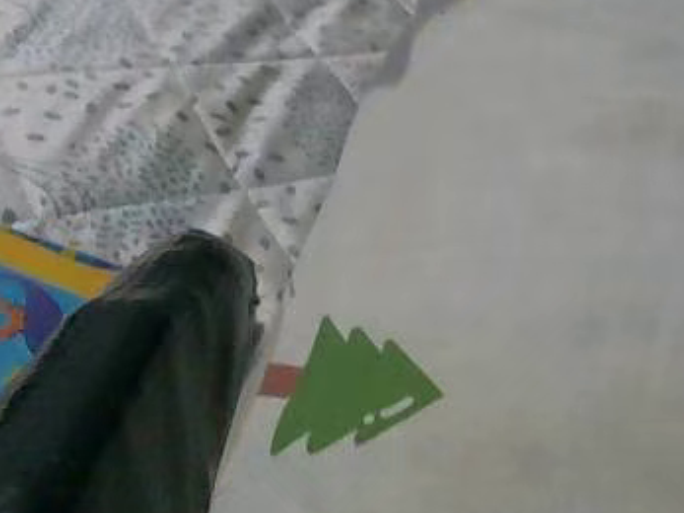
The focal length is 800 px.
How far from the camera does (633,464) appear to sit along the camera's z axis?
6.80 inches

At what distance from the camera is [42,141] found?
0.406 m

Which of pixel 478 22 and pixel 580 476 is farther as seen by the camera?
pixel 478 22

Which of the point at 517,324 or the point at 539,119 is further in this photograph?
the point at 539,119

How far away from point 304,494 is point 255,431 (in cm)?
2.9

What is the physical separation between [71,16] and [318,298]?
12.44 inches

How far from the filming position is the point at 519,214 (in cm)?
23.1

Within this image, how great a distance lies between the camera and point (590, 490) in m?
0.173

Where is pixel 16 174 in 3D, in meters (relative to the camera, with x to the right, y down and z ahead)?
(-0.146, -0.038, 0.388)

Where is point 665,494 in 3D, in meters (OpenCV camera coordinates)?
(0.071, 0.052, 0.168)

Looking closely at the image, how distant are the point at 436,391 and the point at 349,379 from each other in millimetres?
26

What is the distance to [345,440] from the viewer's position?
204mm

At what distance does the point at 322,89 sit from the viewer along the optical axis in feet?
1.585

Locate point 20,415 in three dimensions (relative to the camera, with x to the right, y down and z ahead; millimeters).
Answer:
(-24, 12, 65)

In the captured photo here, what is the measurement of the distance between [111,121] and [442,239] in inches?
9.71

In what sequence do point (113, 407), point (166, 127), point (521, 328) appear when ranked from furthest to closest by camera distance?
point (166, 127) → point (521, 328) → point (113, 407)

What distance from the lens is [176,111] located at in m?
0.443

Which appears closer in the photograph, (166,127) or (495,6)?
(495,6)

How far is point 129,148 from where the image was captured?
414 mm

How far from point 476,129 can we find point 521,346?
0.320ft

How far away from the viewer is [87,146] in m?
0.409

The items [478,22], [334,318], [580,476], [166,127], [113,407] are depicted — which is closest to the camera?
[113,407]

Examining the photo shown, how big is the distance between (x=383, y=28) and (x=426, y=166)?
1.007 ft
